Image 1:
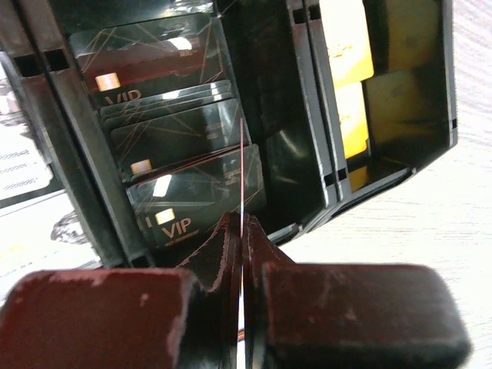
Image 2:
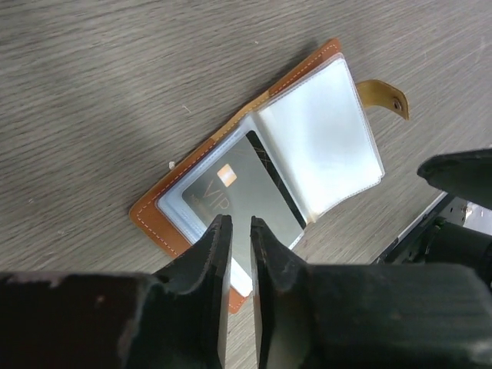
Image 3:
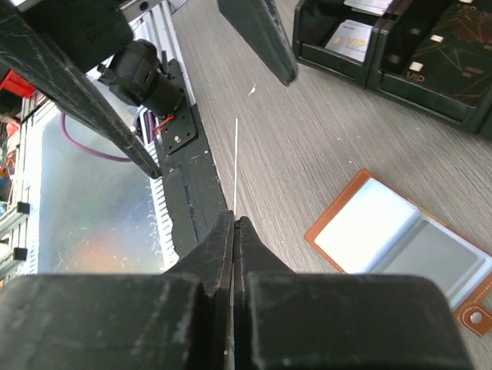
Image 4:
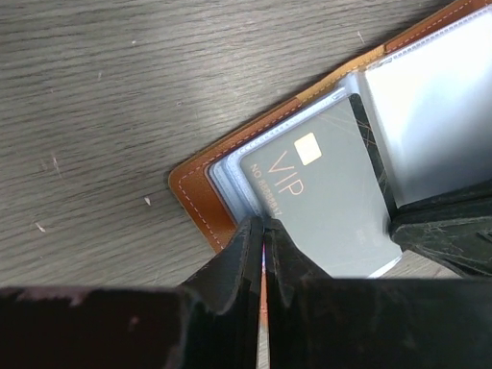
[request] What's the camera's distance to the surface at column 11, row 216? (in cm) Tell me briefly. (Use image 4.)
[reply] 12.2 centimetres.
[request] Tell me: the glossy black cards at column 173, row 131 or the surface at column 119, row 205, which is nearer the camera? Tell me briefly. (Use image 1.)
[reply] It's the surface at column 119, row 205.
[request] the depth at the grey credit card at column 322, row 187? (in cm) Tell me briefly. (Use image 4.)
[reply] Depth: 15.2 centimetres.
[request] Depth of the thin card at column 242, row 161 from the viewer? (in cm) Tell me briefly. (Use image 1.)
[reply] Its depth is about 21.9 centimetres.
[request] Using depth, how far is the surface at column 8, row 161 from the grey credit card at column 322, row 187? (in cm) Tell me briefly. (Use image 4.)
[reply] About 10.8 centimetres.
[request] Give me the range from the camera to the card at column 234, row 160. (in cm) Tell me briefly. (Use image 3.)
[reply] About 46.7 centimetres.
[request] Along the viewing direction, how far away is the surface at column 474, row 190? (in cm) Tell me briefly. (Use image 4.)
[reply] Somewhere near 15.3 centimetres.
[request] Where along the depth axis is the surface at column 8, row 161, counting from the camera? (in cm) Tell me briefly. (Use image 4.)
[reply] 11.7 centimetres.
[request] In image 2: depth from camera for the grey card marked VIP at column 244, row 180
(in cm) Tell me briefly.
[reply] 17.0 centimetres.
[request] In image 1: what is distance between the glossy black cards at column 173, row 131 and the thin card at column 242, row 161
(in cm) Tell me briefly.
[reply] About 5.3 centimetres.
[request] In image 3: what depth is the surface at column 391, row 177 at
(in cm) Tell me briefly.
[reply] Close to 34.9 centimetres.
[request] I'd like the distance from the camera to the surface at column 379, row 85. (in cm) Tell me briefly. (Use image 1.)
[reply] Estimated at 25.6 centimetres.
